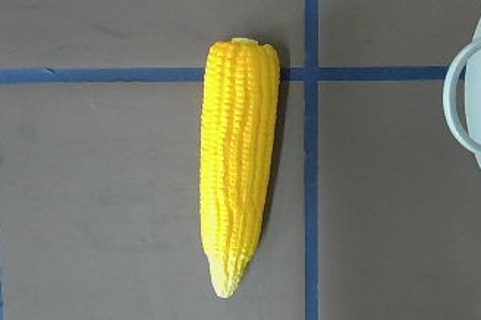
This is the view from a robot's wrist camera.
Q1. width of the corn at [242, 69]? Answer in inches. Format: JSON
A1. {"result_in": 1.8}

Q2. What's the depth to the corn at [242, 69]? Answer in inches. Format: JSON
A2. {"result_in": 17.5}

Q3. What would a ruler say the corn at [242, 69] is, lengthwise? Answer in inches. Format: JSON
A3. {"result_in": 7.2}

